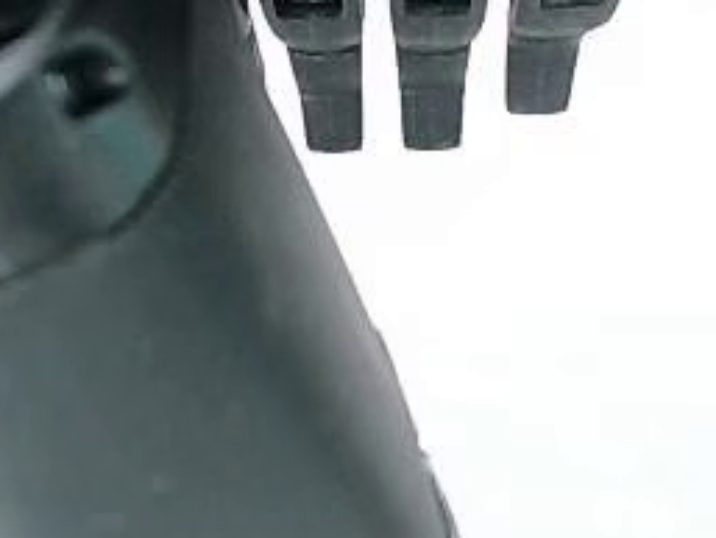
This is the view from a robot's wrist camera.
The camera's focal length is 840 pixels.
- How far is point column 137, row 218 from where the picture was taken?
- 5.2cm
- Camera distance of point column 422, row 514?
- 7.5cm
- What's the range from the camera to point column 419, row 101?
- 16.2cm
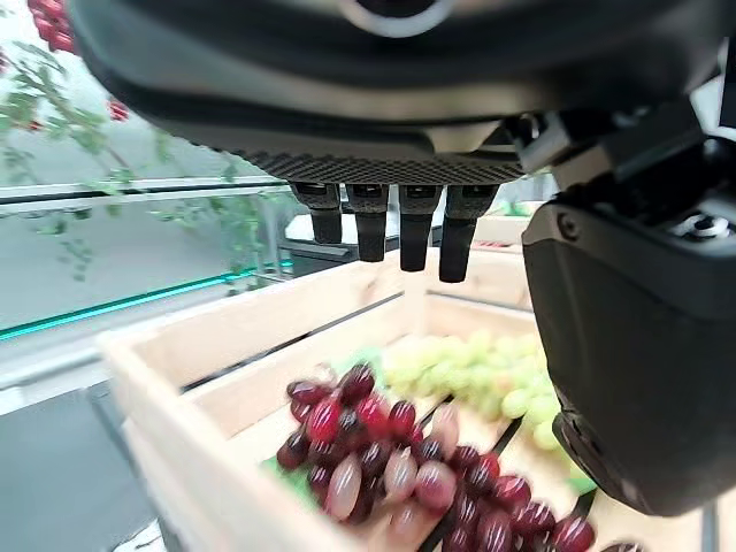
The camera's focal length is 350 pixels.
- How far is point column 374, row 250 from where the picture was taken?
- 16.6cm
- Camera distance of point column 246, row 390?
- 33.7cm
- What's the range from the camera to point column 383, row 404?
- 26.1cm
